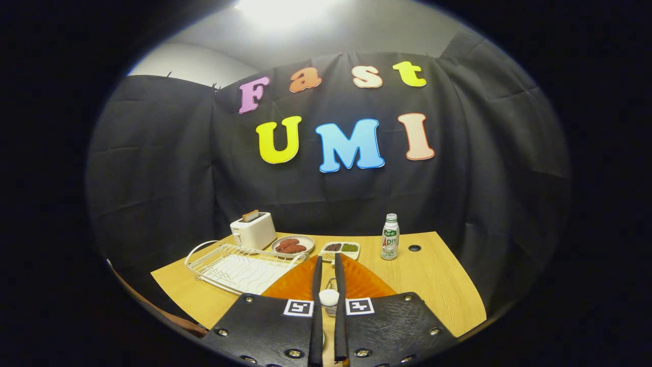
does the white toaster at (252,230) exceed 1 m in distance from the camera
no
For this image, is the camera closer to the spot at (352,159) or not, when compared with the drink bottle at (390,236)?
no
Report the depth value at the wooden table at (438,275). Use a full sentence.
The z-distance from the camera to the wooden table at (438,275) is 0.369 m.
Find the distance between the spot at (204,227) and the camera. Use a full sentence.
The z-distance from the camera to the spot at (204,227) is 0.863 m.
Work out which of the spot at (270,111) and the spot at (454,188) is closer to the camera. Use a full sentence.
Looking at the spot at (270,111) and the spot at (454,188), the camera sits closer to the spot at (454,188).
